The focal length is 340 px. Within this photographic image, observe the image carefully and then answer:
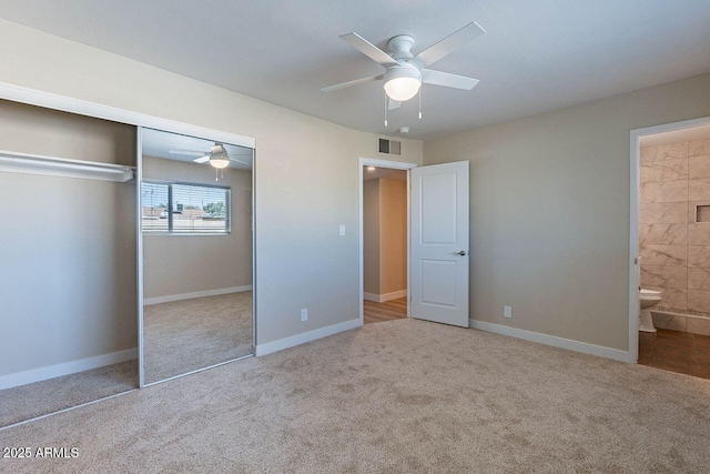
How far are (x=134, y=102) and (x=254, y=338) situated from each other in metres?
2.28

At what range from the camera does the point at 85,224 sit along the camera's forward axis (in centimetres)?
303

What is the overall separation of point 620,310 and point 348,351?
266 centimetres

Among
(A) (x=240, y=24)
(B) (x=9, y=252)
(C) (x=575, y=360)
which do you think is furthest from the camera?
(C) (x=575, y=360)

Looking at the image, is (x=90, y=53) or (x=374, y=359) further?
(x=374, y=359)

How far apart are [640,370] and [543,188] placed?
194 cm

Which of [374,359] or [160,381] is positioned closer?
[160,381]

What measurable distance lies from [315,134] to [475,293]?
9.16ft

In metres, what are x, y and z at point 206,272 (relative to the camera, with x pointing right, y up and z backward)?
(-1.42, -0.34, -3.29)

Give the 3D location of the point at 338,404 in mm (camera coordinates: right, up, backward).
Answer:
(-114, -1185, -2434)

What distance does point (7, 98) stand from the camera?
2154mm

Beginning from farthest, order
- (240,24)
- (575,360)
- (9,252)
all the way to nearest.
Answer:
(575,360)
(9,252)
(240,24)

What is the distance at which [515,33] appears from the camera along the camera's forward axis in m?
2.27

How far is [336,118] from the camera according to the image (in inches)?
155

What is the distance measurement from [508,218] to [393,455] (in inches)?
122

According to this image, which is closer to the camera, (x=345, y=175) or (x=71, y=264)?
(x=71, y=264)

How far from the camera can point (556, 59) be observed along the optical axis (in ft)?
8.54

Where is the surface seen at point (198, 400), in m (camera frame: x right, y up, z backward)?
(-1.15, -1.19, -2.51)

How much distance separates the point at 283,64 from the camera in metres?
2.69

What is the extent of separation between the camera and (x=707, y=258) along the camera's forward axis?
4.23 m

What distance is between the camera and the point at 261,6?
6.54 feet

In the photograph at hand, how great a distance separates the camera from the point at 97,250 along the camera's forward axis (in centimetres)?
309

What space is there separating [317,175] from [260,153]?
76cm
